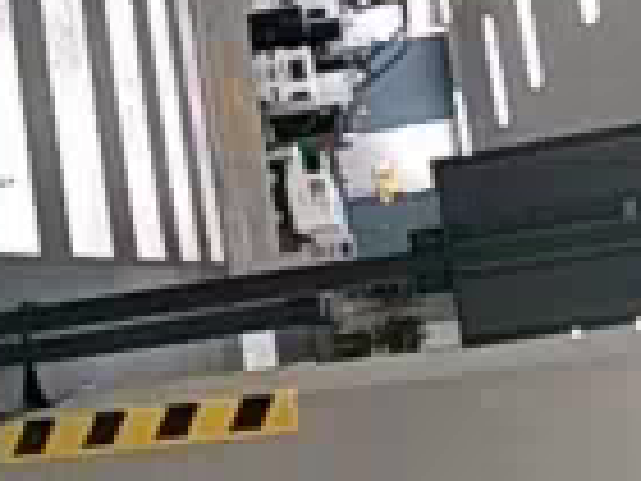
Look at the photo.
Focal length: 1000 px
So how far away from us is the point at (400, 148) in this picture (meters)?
~7.82 m
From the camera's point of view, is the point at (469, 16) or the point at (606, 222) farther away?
the point at (469, 16)
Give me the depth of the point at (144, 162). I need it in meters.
~4.69 m
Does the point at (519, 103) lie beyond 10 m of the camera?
no
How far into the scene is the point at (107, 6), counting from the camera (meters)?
~4.36 m
